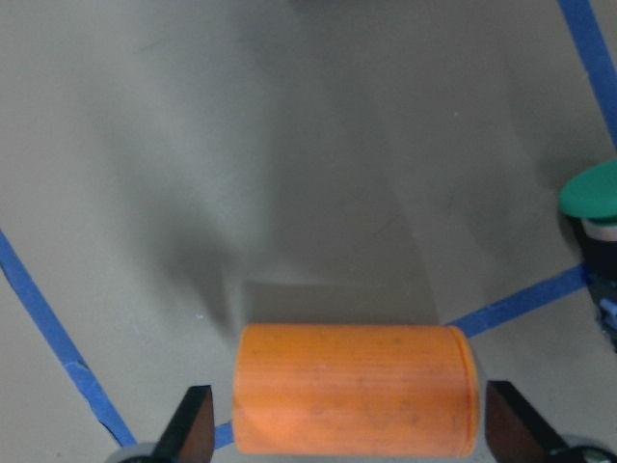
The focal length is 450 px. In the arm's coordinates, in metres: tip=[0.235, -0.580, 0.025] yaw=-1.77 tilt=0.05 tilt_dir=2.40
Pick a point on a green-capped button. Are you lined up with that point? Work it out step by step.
Green-capped button: pixel (588, 197)
Spot straight below the gripper: (345, 393)
Offset right in the picture ≈ 0.083 m
Offset up in the picture ≈ 0.068 m
Picture right, in the arm's axes = (cos(yaw), sin(yaw)) = (cos(-1.77), sin(-1.77)) = (-0.198, -0.980)
Picture up, in the arm's axes = (-sin(yaw), cos(yaw)) = (0.980, -0.198)
Move = offset right × picture right + offset up × picture up = 0.083 × (-0.198, -0.980) + 0.068 × (0.980, -0.198) = (0.050, -0.095) m
New position = tip + move = (0.235, -0.580) + (0.050, -0.095) = (0.285, -0.675) m
Length of the move = √(0.050² + (-0.095)²) = 0.107 m
Lined up (within 0.02 m)? 0.107 ≥ 0.02, so no
